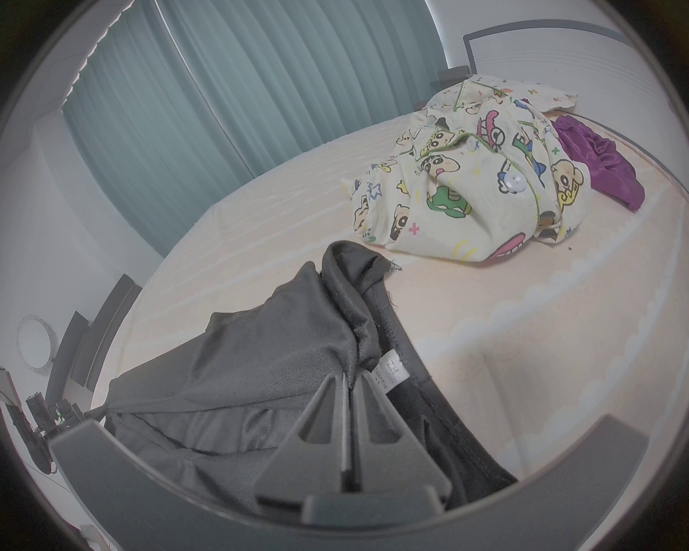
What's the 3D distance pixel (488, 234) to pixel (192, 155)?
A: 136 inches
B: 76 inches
B
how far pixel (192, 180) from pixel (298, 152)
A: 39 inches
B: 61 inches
A
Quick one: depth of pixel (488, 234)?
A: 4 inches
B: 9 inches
A
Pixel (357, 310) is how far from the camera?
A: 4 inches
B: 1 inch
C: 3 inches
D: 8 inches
A
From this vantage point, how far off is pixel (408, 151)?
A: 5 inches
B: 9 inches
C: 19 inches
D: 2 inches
B
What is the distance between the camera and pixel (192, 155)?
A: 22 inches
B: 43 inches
B
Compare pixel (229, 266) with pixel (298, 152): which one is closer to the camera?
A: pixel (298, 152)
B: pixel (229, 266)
B
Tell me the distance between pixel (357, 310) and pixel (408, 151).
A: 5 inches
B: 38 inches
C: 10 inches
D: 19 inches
C
